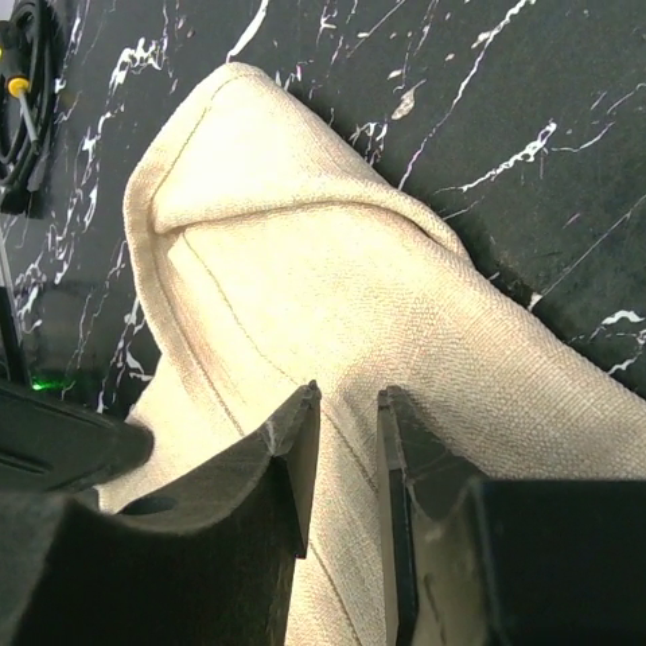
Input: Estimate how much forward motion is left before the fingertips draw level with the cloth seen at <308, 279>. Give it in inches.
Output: 1.4 inches
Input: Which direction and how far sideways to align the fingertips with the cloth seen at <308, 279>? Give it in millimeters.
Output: Left 11 millimeters
